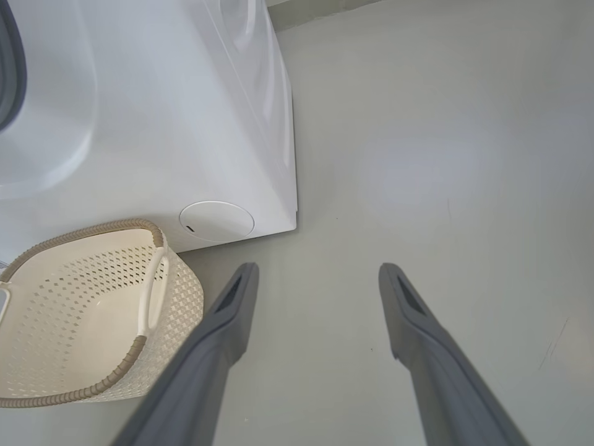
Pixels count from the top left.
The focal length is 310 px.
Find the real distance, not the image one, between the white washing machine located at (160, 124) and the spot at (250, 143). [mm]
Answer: About 96mm.
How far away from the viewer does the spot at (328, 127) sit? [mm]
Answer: The camera is 635mm from the spot at (328, 127).
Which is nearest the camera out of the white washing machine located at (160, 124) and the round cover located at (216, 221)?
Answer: I'd say the white washing machine.
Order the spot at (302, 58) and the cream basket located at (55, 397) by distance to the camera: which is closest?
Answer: That's the cream basket located at (55, 397).
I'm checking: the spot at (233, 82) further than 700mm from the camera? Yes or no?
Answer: no
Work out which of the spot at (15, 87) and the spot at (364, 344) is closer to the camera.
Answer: I'd say the spot at (15, 87).
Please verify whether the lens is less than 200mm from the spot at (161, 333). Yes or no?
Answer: no
